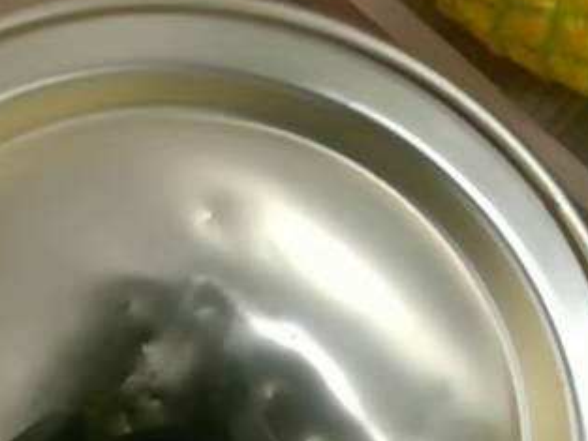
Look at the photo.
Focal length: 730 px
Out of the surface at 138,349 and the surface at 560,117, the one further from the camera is the surface at 560,117.
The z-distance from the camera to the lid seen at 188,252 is 129 mm.
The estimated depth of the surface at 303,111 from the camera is 130 mm.
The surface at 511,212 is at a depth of 133 mm.
